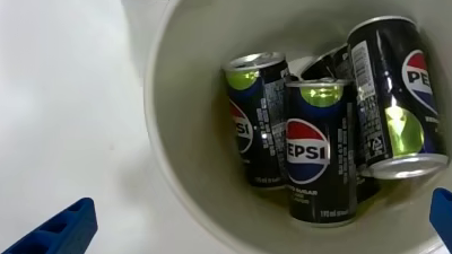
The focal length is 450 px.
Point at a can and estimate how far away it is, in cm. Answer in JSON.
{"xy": [397, 97], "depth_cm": 28.9}
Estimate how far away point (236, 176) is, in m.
0.350
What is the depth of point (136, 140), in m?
0.480
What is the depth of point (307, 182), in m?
0.319
